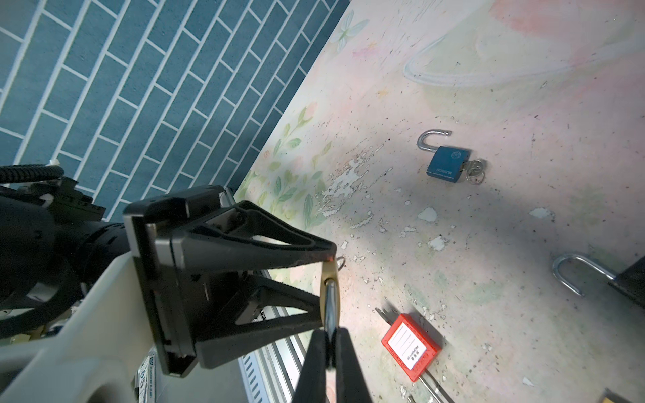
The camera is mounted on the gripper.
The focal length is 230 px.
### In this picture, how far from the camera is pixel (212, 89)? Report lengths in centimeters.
Around 55.9 centimeters

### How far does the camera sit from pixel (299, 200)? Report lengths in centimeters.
Around 45.0 centimeters

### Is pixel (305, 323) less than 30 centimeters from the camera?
Yes

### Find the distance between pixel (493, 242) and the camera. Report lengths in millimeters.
Around 230 millimeters

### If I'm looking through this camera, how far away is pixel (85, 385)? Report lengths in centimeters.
Around 6.7 centimeters

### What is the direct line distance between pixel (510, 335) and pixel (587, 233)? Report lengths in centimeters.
Around 10.3 centimeters

